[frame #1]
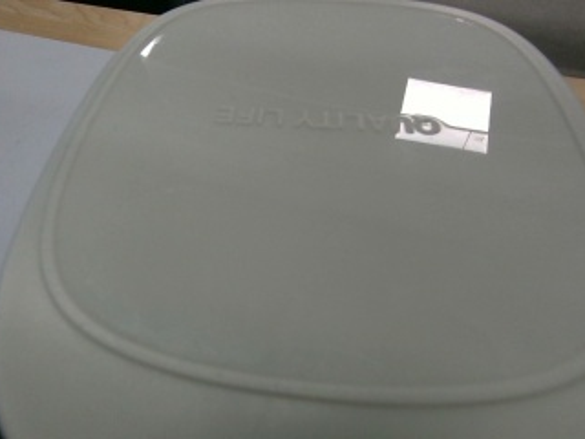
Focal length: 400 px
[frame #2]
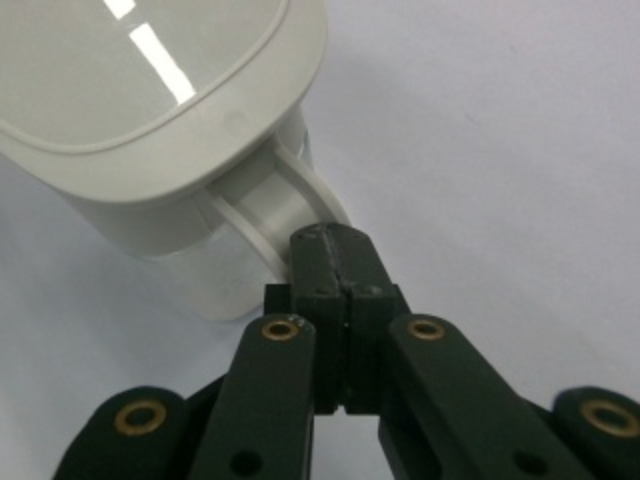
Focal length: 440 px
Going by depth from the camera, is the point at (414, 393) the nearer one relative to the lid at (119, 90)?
Yes.

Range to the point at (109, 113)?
9.8 cm or so.

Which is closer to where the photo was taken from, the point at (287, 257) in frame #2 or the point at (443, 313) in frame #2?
The point at (287, 257) in frame #2 is in front.

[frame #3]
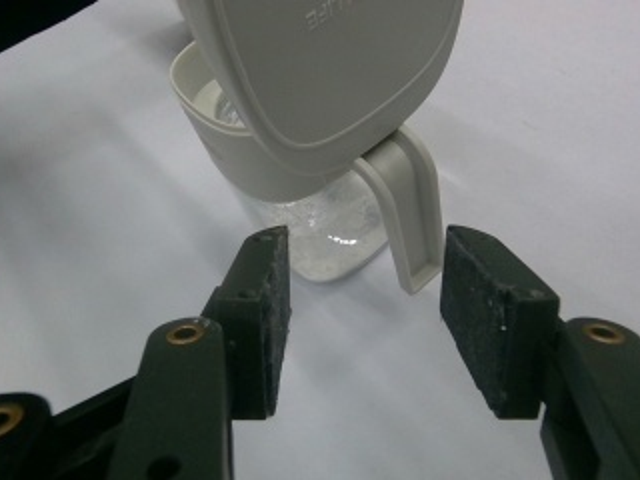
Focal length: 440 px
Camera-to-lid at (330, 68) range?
It's about 10.6 cm away.

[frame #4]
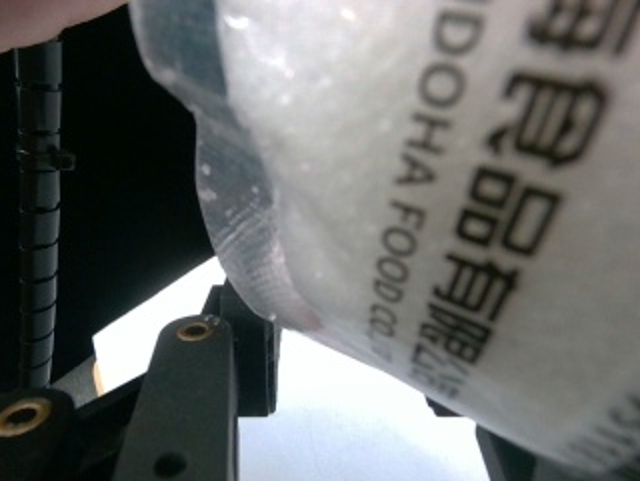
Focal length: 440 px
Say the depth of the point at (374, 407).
Close to 25.0 cm.

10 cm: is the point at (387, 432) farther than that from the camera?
Yes.

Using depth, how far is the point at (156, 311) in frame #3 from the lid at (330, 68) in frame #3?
Approximately 17.7 cm.

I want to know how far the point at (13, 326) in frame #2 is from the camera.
19.2 cm, roughly.

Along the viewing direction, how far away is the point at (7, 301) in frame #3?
I'd say 26.8 cm.

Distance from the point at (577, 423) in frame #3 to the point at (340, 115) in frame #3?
I'd say 8.8 cm.

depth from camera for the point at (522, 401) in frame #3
Estimated at 7.6 cm.

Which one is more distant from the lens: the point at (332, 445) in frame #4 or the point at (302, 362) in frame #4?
The point at (302, 362) in frame #4 is further.

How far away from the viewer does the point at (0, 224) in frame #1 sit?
The point at (0, 224) in frame #1 sits about 18.6 cm away.

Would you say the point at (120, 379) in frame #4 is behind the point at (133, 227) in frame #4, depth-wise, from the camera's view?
No.

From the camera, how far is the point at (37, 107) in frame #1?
23.8 cm from the camera.

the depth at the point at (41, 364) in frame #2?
About 18.2 cm.

